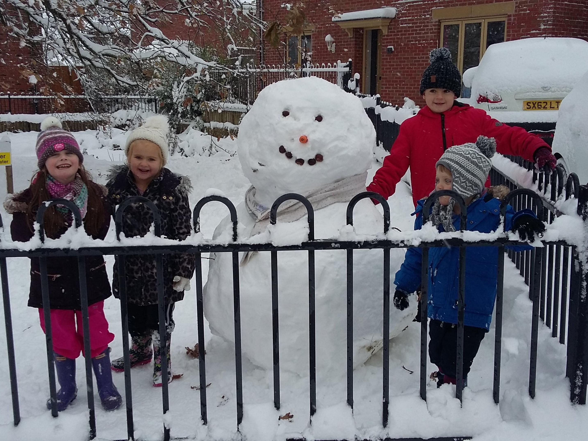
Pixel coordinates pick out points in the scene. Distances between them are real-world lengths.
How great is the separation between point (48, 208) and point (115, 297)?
1094mm

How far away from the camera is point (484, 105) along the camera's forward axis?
8254mm

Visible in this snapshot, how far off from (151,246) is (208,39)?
13941mm

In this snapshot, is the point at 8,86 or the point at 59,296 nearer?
the point at 59,296

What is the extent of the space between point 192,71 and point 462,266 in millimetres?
7840

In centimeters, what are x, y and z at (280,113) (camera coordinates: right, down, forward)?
(-8, -59, 316)

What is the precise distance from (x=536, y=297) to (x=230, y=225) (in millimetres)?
1317

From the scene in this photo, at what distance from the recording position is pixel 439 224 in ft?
8.79

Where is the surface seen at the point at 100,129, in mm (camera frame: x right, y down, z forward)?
(-4055, -1906, 12014)

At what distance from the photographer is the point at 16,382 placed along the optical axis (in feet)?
8.29

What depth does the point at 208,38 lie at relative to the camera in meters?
14.7

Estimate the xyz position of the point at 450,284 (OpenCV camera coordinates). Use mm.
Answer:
(726, 297, 2667)

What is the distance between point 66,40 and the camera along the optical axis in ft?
22.3

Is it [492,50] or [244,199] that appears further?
[492,50]

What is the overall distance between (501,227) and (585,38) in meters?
12.4

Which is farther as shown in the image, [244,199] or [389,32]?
[389,32]

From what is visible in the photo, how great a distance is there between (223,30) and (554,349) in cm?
637

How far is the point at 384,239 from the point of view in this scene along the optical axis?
228 centimetres

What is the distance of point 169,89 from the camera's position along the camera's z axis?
11848 millimetres

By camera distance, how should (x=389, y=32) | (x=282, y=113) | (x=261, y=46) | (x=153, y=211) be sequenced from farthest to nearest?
(x=261, y=46), (x=389, y=32), (x=282, y=113), (x=153, y=211)

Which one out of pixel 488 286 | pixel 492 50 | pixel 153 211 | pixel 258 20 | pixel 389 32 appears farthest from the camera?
pixel 389 32

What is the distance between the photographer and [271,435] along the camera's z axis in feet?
7.71

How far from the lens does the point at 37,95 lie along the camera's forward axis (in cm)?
1806
